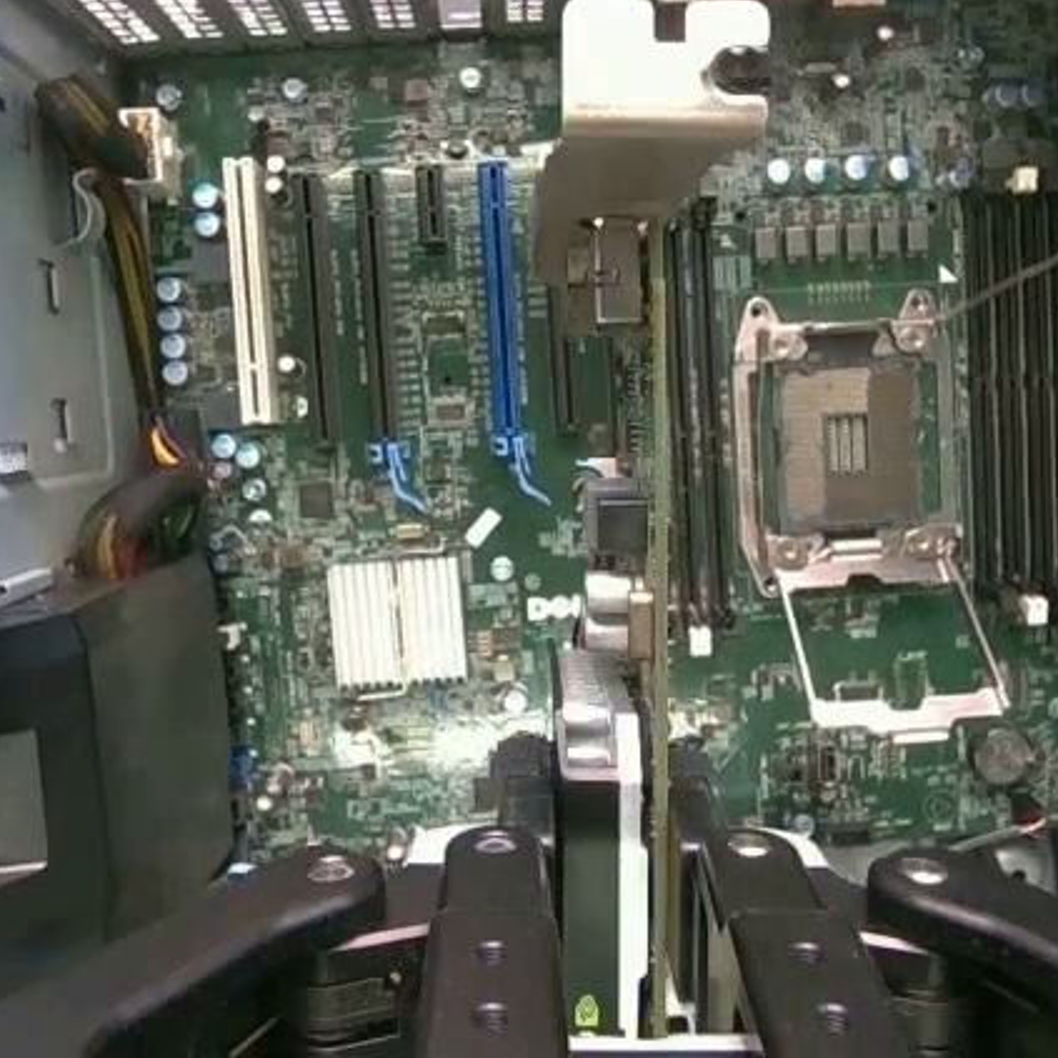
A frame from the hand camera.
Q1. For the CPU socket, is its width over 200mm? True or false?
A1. false

